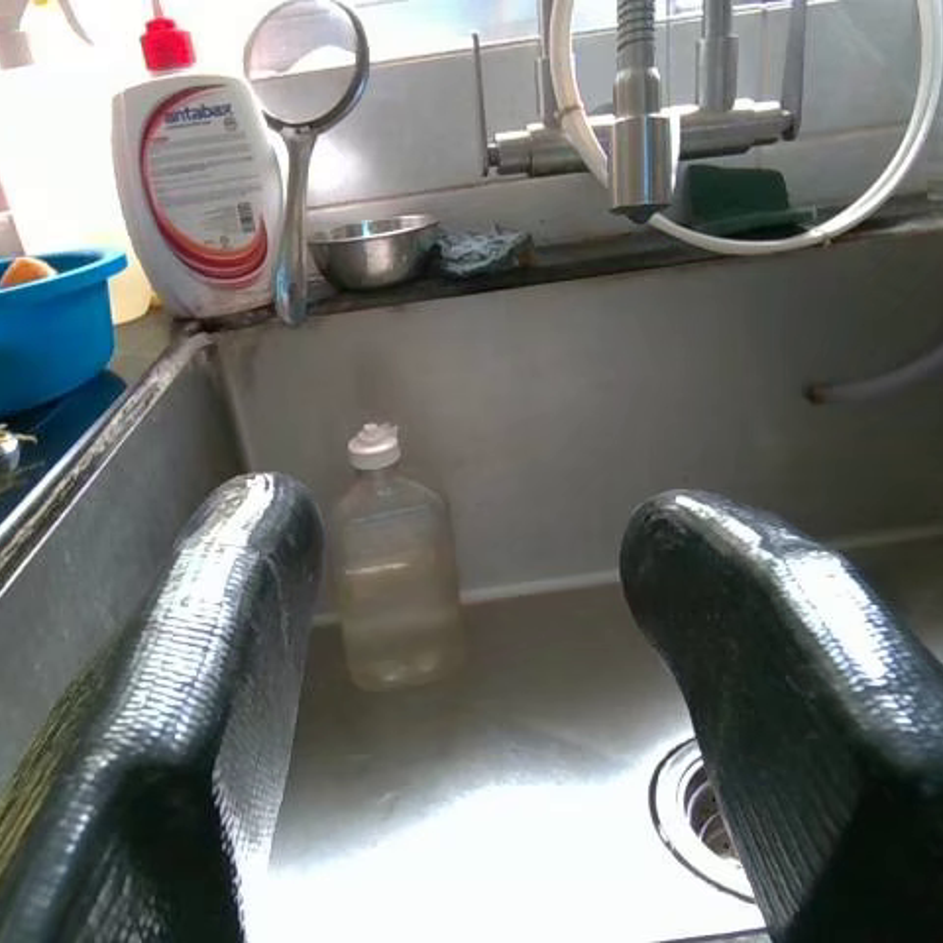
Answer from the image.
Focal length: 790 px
Q1. In this picture, how far from the camera is the bottle near (391, 525) (centimetres)?
A1. Roughly 47.9 cm.

Q2. Give me the longest visible dimension of the utensil near (378, 254). Give it in centimetres.
A2. Roughly 7.5 cm.

Q3. i need the depth for the utensil near (378, 254)
Give it in centimetres.
A3. Roughly 47.8 cm.

